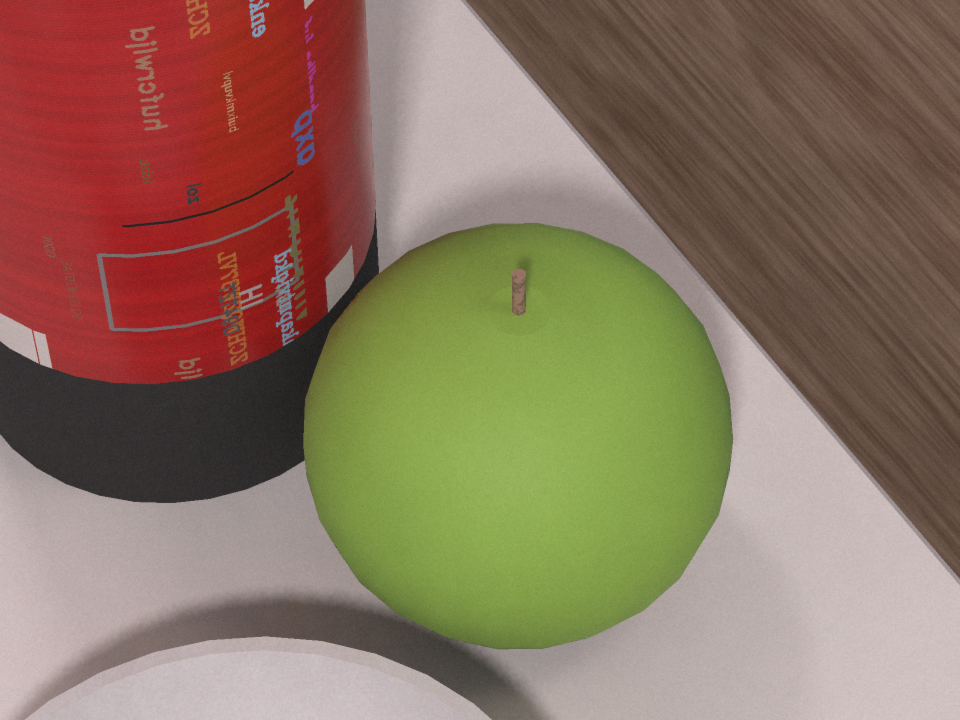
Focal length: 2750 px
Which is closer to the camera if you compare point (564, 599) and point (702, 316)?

point (564, 599)

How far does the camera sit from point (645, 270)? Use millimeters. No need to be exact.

518 millimetres

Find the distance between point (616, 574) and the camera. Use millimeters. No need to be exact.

499 millimetres

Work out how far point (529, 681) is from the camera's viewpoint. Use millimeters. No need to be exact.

537 millimetres

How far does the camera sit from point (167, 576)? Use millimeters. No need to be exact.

553 millimetres

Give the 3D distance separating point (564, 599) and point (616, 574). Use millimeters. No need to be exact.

10 millimetres

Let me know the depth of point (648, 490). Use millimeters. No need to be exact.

495 millimetres

